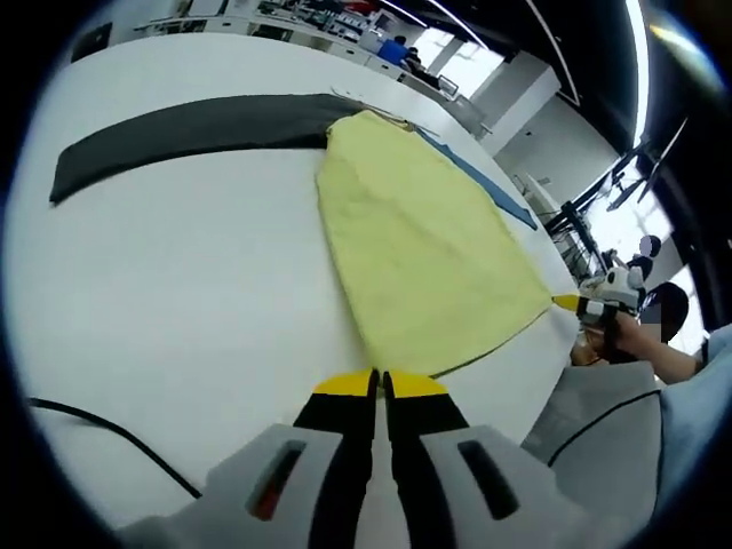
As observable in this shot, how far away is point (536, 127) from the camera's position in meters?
3.531

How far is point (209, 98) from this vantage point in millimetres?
180

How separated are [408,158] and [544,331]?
0.322 m

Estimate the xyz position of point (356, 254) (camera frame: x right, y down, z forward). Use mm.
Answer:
(-15, -11, 175)

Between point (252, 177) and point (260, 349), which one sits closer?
point (260, 349)

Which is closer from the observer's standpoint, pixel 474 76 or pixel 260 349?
pixel 260 349

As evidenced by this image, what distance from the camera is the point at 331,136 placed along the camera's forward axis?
23.9 centimetres

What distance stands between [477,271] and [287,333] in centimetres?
20.2

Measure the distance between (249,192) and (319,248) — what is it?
72 mm

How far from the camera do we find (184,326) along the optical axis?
0.093 m

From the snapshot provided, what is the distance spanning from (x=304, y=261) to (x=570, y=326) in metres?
0.515

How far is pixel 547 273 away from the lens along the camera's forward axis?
0.430 meters

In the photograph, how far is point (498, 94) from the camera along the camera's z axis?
120.54 inches

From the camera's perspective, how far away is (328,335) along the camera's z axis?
13.5 cm

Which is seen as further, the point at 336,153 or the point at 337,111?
the point at 337,111

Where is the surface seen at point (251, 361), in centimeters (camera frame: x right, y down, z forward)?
(-6.4, 4.7, 10.4)

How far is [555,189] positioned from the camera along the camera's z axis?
358.9 cm

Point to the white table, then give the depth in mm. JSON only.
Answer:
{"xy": [183, 275], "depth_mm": 105}
